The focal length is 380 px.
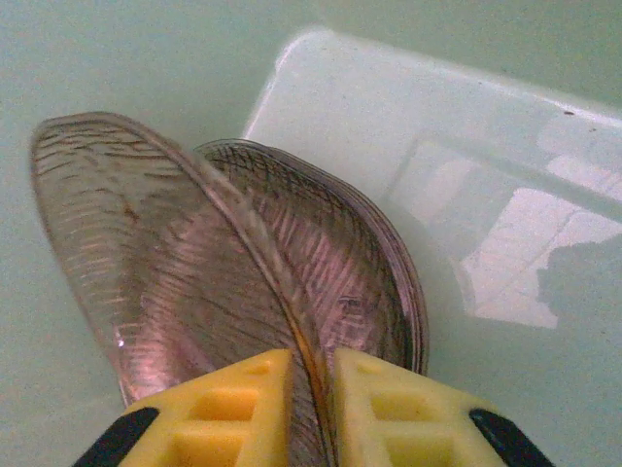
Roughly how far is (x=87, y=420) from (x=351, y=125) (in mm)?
175

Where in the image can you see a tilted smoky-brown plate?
[147,244]

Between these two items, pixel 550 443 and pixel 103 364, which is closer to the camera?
pixel 550 443

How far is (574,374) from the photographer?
11.1 cm

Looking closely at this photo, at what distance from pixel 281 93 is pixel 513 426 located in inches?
6.48

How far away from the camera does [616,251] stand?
0.108 metres

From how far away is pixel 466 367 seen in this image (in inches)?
5.03

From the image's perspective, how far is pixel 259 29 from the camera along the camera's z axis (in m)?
0.162

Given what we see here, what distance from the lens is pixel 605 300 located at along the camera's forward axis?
10.8 centimetres

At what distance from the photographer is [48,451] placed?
15.3 cm

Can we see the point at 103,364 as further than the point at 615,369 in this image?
Yes

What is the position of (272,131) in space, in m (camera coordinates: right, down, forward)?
(-0.018, -0.050, 0.186)

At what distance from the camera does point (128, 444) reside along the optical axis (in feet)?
0.182

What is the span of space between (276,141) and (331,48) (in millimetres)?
49

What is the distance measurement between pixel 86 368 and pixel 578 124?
221mm

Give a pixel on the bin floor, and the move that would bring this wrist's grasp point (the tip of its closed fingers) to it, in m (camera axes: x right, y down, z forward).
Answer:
(486, 146), offset (0.060, -0.064, 0.037)

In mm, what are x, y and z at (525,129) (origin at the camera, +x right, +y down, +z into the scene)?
(71, -34, 124)

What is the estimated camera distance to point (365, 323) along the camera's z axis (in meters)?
0.121

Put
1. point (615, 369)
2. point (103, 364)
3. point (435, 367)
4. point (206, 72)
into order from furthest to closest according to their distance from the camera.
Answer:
point (103, 364), point (206, 72), point (435, 367), point (615, 369)
